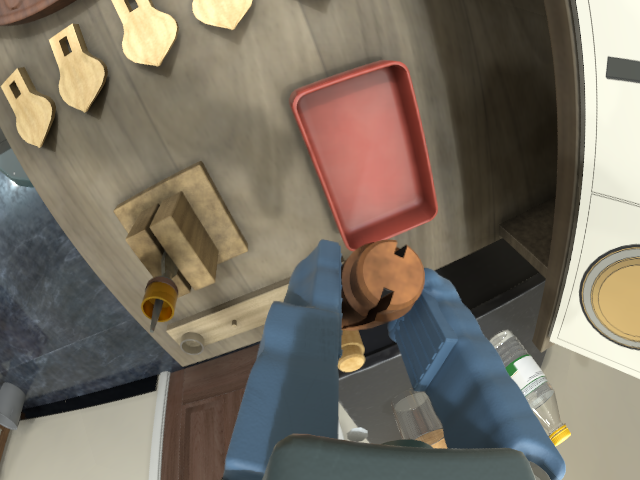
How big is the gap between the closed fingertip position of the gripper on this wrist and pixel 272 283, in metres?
0.23

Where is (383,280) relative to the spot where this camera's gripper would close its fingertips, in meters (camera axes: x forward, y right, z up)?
(-0.043, 0.015, 0.002)

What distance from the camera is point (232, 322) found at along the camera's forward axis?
1.198 feet

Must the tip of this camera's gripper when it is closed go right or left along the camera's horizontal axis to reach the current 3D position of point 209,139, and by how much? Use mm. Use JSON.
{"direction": "left", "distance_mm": 103}

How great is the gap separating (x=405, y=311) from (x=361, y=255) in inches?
1.12

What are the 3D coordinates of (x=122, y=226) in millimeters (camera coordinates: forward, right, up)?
(294, -199, 14)

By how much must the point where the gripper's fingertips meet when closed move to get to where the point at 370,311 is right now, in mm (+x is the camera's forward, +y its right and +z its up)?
(-22, 14, -13)

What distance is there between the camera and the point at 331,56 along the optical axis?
253 mm

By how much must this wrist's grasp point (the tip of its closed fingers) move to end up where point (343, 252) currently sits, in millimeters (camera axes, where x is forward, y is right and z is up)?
(213, 20, 2)

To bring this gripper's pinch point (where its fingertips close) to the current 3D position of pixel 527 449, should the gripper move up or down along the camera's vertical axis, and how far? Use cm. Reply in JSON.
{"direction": "down", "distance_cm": 3.9}

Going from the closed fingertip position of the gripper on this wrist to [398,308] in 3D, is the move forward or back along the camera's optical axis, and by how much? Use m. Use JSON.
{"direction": "back", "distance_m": 0.044}

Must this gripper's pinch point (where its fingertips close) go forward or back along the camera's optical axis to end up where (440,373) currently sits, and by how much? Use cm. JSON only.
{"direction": "back", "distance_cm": 4.4}

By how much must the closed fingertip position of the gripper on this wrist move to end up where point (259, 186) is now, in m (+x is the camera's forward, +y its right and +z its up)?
(0.154, -0.063, 0.066)

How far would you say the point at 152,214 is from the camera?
25.7cm

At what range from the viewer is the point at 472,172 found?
1.116 ft

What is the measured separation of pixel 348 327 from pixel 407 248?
0.05 meters

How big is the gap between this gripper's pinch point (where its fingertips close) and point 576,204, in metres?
0.16

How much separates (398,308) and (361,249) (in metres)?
0.03

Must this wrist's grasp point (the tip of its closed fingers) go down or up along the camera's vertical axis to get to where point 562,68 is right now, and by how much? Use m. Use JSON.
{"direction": "up", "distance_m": 0.108}

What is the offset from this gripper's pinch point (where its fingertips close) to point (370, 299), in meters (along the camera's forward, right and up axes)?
(-0.044, 0.010, -0.004)
